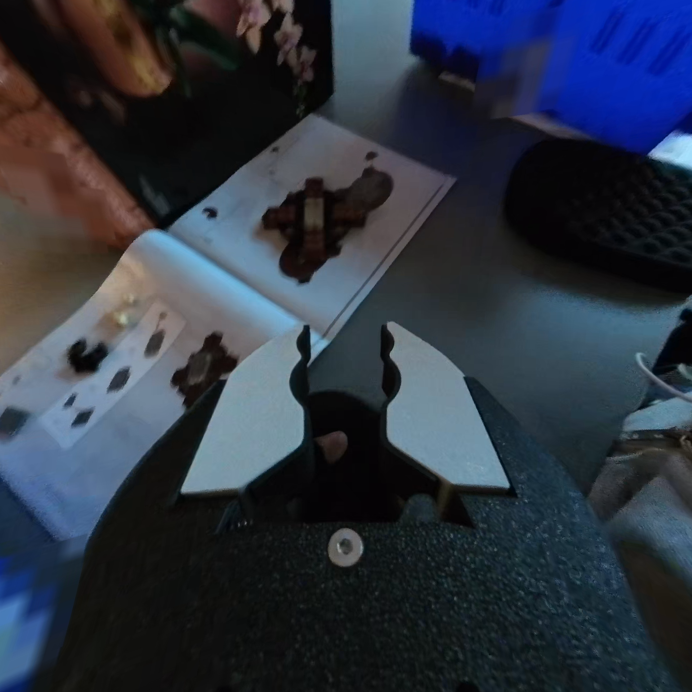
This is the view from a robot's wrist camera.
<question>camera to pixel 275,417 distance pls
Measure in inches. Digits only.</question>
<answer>3.1</answer>
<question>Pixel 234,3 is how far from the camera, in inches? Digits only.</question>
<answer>7.7</answer>
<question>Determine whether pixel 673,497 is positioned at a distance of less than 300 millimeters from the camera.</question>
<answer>Yes.</answer>
